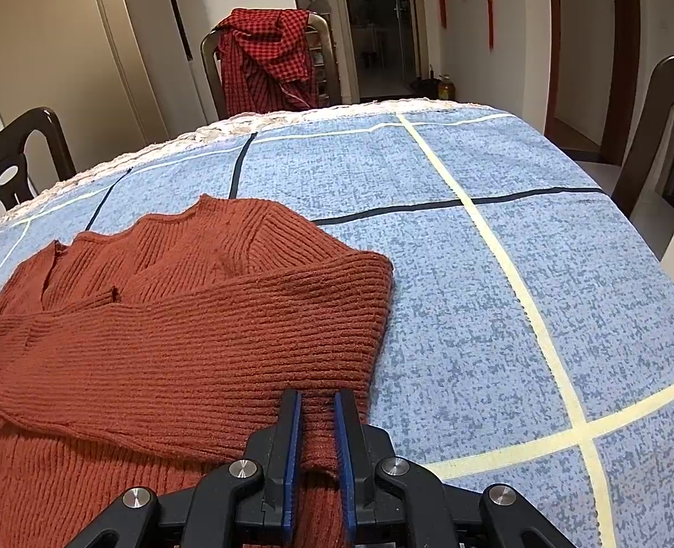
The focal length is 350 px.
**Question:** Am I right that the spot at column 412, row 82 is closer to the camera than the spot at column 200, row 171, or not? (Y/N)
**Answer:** N

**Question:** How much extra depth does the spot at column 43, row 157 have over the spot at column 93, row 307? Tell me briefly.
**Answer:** The spot at column 43, row 157 sits 40.0 cm further back.

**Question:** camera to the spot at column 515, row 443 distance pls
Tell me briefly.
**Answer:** It's 10.4 cm away.

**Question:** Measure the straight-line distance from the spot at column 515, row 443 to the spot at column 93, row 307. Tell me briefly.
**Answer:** Roughly 22.6 cm in a straight line.

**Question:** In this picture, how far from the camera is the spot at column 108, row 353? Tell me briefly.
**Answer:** It's about 14.5 cm away.

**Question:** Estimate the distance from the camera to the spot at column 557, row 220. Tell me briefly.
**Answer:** It's about 18.8 cm away.

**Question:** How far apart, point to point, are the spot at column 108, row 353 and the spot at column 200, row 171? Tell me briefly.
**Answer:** About 20.4 cm apart.

